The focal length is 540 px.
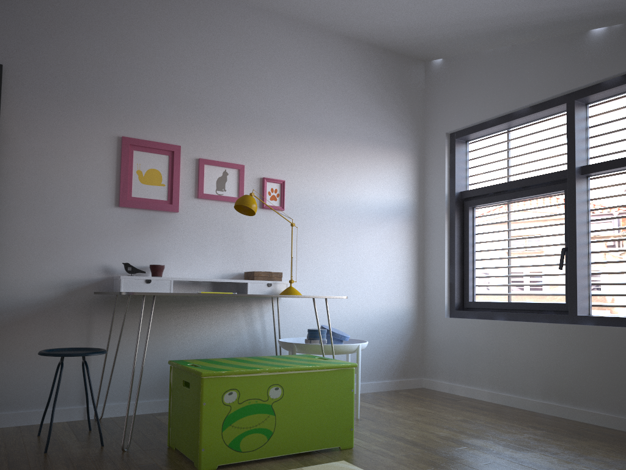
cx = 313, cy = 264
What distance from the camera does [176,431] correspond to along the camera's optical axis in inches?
101

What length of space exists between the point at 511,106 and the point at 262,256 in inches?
83.1

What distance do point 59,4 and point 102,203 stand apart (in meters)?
1.20

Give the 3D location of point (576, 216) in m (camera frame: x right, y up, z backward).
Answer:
(1.72, 0.32, -3.53)

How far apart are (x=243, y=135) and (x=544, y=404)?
2.75 meters

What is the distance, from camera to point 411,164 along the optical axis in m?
4.63

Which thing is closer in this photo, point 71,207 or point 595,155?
point 71,207

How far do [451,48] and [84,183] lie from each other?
291cm

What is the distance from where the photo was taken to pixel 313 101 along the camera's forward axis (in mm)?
4136

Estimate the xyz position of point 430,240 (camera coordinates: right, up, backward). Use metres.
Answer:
(1.00, 0.21, -4.60)

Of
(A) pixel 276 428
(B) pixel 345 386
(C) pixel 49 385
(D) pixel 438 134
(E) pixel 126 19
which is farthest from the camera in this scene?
(D) pixel 438 134

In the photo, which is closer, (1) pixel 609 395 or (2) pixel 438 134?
(1) pixel 609 395

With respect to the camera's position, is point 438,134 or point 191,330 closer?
point 191,330

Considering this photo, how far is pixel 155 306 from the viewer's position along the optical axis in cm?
345

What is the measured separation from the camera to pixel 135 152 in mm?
3414

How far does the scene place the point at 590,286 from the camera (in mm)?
3551

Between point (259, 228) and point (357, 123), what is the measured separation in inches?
49.2

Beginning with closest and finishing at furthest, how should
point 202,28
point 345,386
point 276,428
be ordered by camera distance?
point 276,428
point 345,386
point 202,28

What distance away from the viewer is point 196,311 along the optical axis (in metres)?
3.58

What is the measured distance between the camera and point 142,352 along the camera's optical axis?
3.39 meters

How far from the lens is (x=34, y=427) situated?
9.81ft

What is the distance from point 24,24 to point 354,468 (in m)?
3.02

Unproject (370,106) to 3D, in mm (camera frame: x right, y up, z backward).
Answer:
(467, 1289, -4421)
